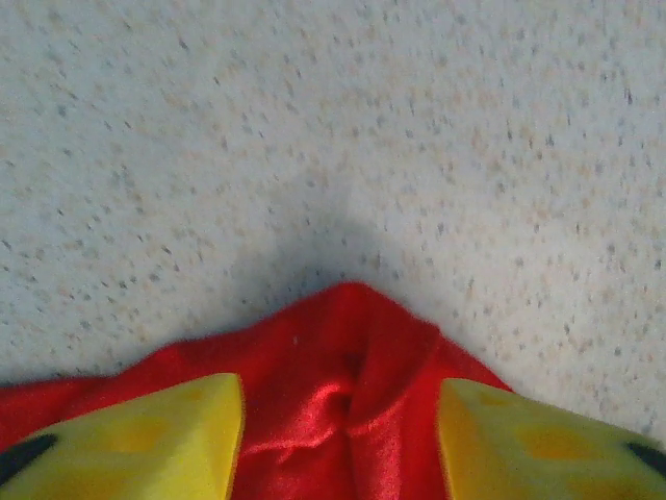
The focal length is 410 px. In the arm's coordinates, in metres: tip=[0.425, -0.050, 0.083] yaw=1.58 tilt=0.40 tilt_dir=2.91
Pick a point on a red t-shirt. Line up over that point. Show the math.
Red t-shirt: pixel (354, 344)
Where the gripper would land: (326, 343)
Error right in the picture ≈ 0.009 m
Error up in the picture ≈ -0.001 m
Picture right, in the arm's axes = (cos(yaw), sin(yaw)) = (cos(1.58), sin(1.58)) = (-0.009, 1.000)
Picture up, in the arm's axes = (-sin(yaw), cos(yaw)) = (-1.000, -0.009)
Move = error right × picture right + error up × picture up = 0.009 × (-0.009, 1.000) + (-0.001) × (-1.000, -0.009) = (0.001, 0.009) m
Target = tip + move = (0.425, -0.050) + (0.001, 0.009) = (0.426, -0.041) m
Distance to move = √(0.001² + 0.009²) = 0.009 m
Lined up before moving (within 0.02 m)? 0.009 < 0.02, so yes
